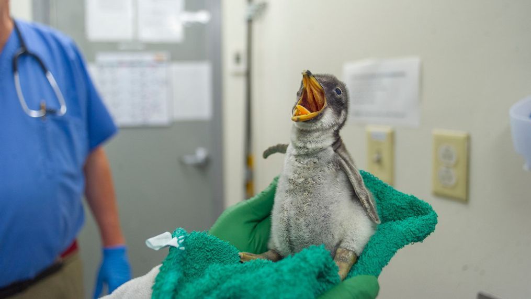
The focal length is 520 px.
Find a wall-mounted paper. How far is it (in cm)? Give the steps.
Position in the image: (134, 87)
Edges: (102, 53), (169, 123)
Span in the image = √((169 - 102)² + (123 - 53)²) = 97 px
Actual span ≈ 33.6 cm
Depth = focal length · actual span / span in the image = 520 · 33.6 / 97 = 180.1 cm
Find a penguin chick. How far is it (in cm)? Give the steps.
Position in the image: (319, 182)
Edges: (318, 75), (342, 279)
Span in the image = √((342 - 318)² + (279 - 75)²) = 205 px
Actual span ≈ 23.8 cm
Depth = focal length · actual span / span in the image = 520 · 23.8 / 205 = 60.4 cm
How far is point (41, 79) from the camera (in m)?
1.096
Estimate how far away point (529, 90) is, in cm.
78.6
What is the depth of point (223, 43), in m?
1.915
